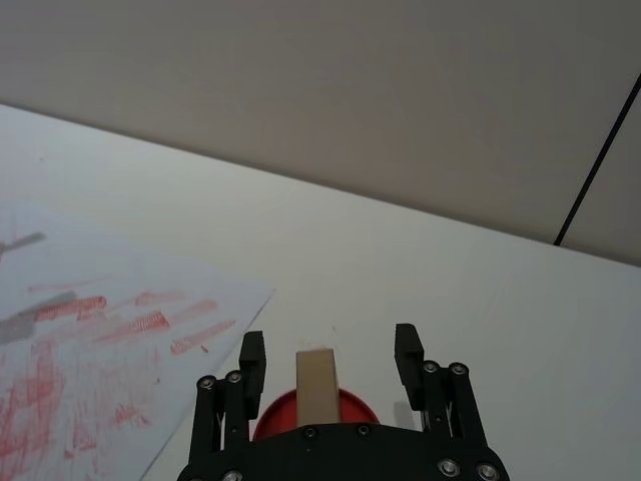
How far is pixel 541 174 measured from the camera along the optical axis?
1.029ft

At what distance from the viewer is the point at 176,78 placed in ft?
1.319

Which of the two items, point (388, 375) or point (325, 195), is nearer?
point (388, 375)

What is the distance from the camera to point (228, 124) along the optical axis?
409mm

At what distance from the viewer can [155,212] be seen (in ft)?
1.151

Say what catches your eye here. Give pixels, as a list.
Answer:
- upright stamp [316, 385]

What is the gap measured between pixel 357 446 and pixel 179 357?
0.531ft

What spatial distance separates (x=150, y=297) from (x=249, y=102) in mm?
213

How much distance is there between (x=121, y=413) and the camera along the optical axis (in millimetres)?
205

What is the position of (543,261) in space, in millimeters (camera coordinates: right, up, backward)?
(182, -16, -318)

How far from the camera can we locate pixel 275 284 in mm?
292

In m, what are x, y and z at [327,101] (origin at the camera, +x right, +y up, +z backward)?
(0.008, 0.125, -0.352)

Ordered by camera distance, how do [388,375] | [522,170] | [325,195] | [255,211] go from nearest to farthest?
[388,375] < [522,170] < [255,211] < [325,195]

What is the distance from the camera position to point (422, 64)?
304mm

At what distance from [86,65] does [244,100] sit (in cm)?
20.6

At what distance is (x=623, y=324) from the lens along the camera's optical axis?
10.71 inches

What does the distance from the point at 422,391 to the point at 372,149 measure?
25.8cm

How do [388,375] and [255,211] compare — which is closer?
[388,375]
